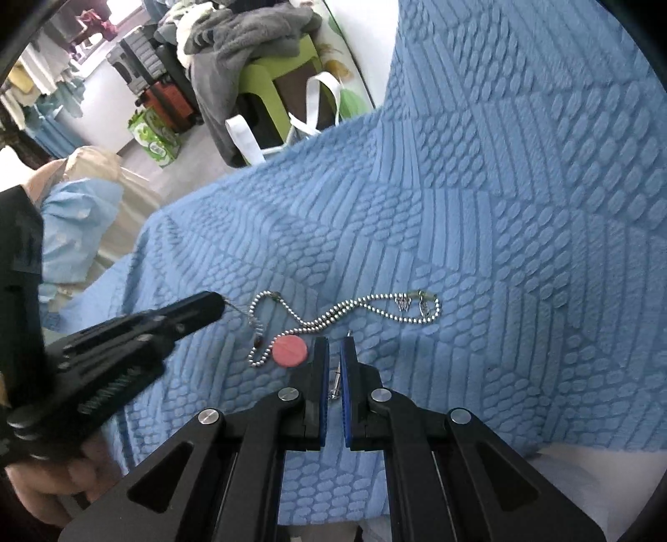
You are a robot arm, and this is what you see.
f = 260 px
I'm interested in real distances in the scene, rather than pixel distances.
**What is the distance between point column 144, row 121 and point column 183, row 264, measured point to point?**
Around 49.7 inches

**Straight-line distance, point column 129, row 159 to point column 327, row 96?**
Around 75.6 inches

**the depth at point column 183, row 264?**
Around 9.2 inches

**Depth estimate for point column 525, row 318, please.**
Around 5.1 inches

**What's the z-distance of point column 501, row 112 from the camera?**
Around 3.9 inches

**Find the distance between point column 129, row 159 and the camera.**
Around 54.8 inches

